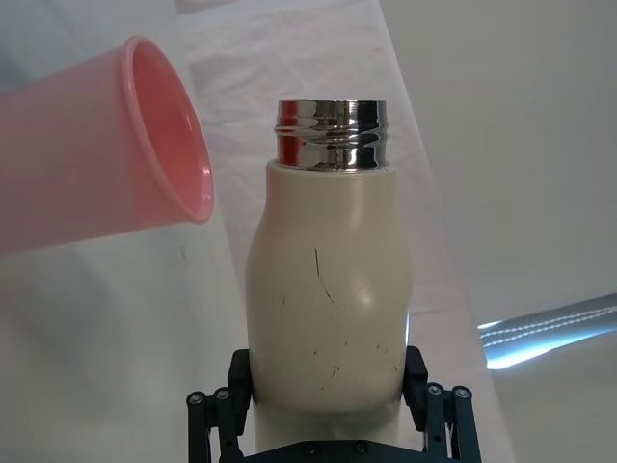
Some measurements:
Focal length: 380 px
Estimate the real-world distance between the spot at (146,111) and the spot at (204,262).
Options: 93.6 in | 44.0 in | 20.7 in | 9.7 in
9.7 in
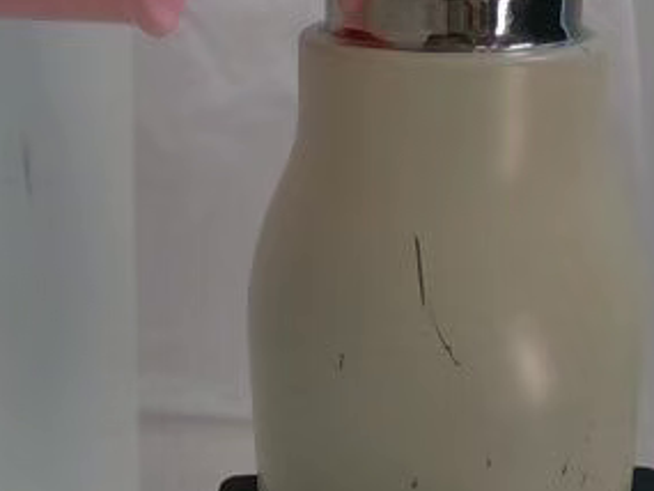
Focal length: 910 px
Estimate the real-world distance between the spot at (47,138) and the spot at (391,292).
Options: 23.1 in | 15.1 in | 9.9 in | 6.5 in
9.9 in
